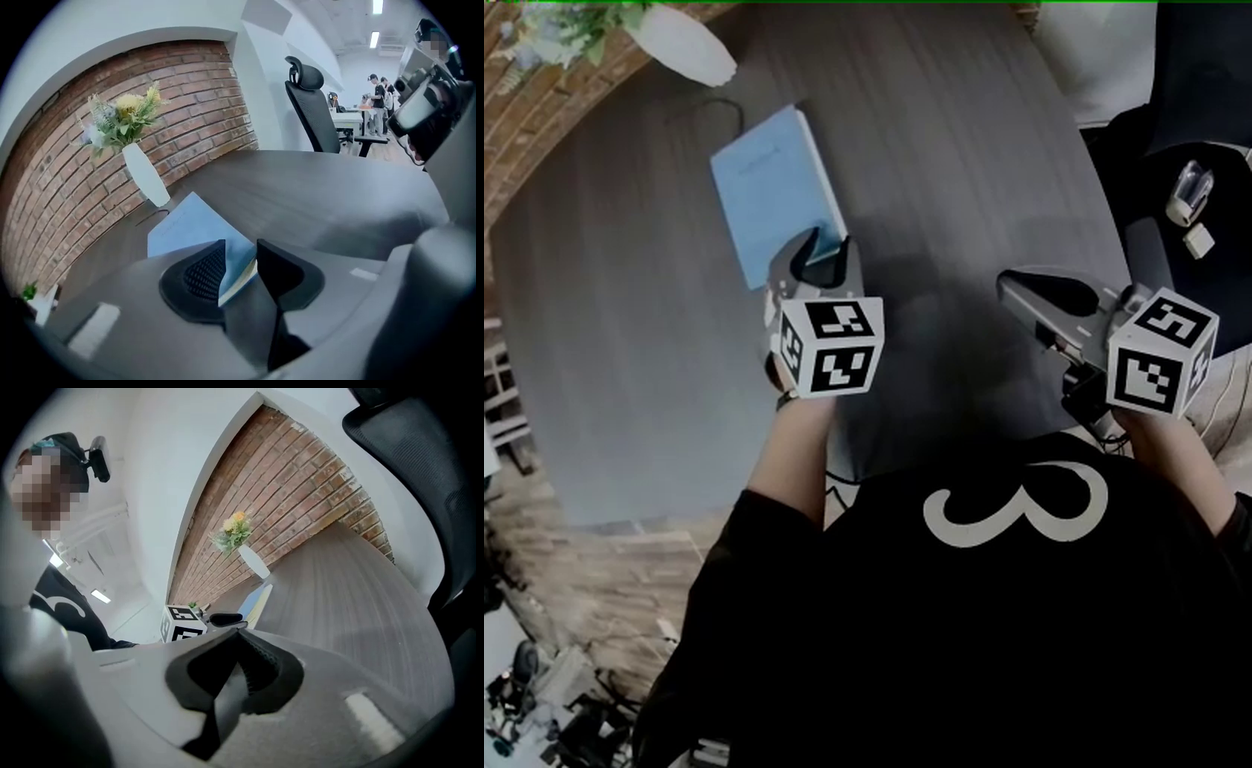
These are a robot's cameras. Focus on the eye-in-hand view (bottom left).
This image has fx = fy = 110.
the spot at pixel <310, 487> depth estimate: 0.392 meters.
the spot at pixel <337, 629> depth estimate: 0.121 meters.
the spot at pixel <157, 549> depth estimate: 1.210 meters.
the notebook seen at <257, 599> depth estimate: 0.419 meters.
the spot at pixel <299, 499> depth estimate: 0.445 meters.
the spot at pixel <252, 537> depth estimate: 0.690 meters.
